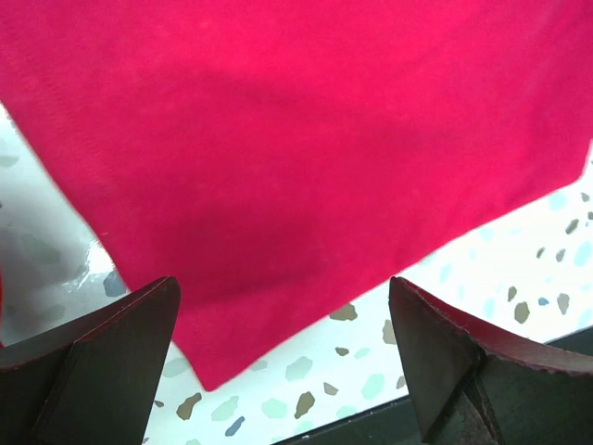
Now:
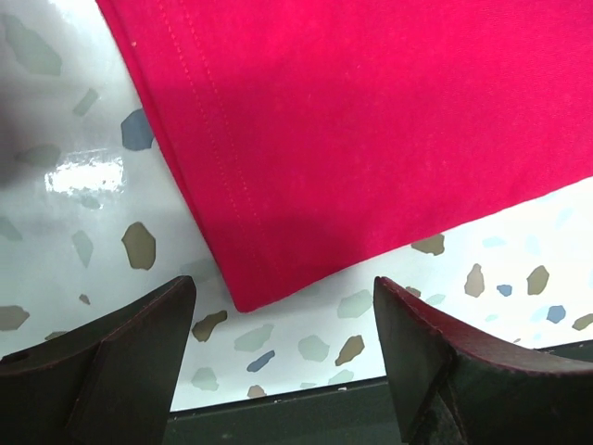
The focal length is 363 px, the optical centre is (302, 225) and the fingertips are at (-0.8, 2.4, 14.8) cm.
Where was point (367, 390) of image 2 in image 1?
[327, 434]
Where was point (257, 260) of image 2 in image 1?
[215, 351]
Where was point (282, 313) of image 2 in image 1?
[242, 386]
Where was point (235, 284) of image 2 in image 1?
[203, 370]
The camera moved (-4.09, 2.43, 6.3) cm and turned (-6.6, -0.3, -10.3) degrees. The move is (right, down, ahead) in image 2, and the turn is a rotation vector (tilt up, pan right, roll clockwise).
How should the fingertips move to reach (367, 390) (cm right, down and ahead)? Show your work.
Match in image 1: (327, 434)
Lens distortion: small
Corrected for the turn = (327, 434) rotated by (6.6, 0.3, 10.3) degrees = (295, 383)
Parallax in x = 295 − 367 = -72 px
Pixels from centre = 295 − 302 = -7 px
Depth = (focal length × move right − pixels from centre × move ahead) / parallax = (363 × (-4.09) − (-7) × 6.3) / (-72) = (-1484.67 − (-44.1)) / (-72) = -1440.57 / (-72) = 20.0 cm
Right of the camera = (x − centre x) × depth / focal length = (367 − 302) × 20.0 / 363 = 3.6 cm
Down from the camera = (y − centre y) × depth / focal length = (390 − 225) × 20.0 / 363 = 9.1 cm
Offset = (right, down, depth) − fingertips = (3.6, 9.1, 20.0) − (-0.8, 2.4, 14.8) = (4.4, 6.7, 5.2) cm
If I closed now, would that point be between the fingertips? no
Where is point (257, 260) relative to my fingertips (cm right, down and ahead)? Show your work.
Match in image 1: (215, 351)
Lens distortion: small
Corrected for the turn = (215, 351) rotated by (6.6, 0.3, 10.3) degrees = (203, 289)
Parallax in x = 203 − 257 = -54 px
Pixels from centre = 203 − 302 = -99 px
Depth = (focal length × move right − pixels from centre × move ahead) / parallax = (363 × (-4.09) − (-99) × 6.3) / (-54) = (-1484.67 − (-623.7)) / (-54) = -860.97 / (-54) = 15.9 cm
Right of the camera = (x − centre x) × depth / focal length = (257 − 302) × 15.9 / 363 = -2.0 cm
Down from the camera = (y − centre y) × depth / focal length = (260 − 225) × 15.9 / 363 = 1.5 cm
Offset = (right, down, depth) − fingertips = (-2.0, 1.5, 15.9) − (-0.8, 2.4, 14.8) = (-1.2, -0.9, 1.1) cm
If I closed now, would that point be between the fingertips? maybe
